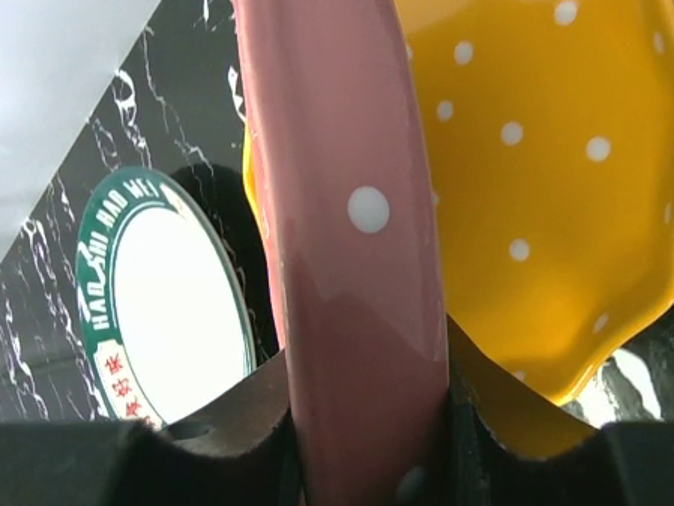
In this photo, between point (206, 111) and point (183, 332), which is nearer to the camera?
point (206, 111)

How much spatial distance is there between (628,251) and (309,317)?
13.5 cm

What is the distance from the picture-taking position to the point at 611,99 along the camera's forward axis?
172mm

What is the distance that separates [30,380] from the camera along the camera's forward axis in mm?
611

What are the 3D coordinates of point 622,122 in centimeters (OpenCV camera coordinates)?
(8.7, -4.0, 17.1)

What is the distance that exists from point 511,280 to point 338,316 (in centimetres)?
14.1

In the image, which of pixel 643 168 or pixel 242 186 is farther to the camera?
pixel 242 186

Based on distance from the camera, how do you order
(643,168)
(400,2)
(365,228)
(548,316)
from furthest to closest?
(400,2), (548,316), (643,168), (365,228)

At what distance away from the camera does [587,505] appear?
39 millimetres

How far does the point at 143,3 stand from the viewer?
35.1 cm

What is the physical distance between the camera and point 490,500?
2.33 inches

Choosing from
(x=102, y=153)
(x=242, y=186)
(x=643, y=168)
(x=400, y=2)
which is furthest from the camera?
(x=102, y=153)

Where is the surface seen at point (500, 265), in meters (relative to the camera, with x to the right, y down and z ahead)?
(0.059, 0.004, 0.209)

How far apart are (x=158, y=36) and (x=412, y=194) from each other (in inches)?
12.73

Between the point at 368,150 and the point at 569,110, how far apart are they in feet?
0.416

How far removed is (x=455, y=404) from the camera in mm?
85

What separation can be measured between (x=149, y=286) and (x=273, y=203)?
338 millimetres

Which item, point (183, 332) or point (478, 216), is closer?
point (478, 216)

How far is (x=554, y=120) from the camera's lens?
0.187 metres

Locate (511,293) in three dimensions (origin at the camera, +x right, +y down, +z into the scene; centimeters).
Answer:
(6.3, 1.5, 20.8)

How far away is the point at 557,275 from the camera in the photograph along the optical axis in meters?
0.195

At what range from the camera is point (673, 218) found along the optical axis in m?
0.155

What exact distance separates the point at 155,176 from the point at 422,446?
0.287 metres
